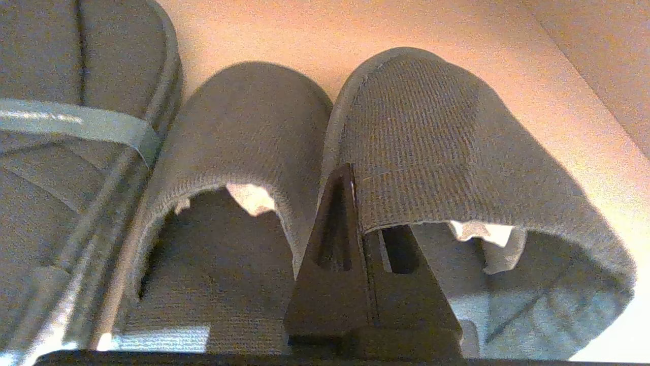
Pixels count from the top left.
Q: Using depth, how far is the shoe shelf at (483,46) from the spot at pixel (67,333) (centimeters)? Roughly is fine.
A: 42 cm
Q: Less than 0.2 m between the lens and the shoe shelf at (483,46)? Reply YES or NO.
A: NO
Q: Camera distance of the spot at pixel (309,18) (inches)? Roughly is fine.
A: 13 in
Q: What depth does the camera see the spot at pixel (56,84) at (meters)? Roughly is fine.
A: 0.18 m
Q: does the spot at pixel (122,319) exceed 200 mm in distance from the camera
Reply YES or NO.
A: NO
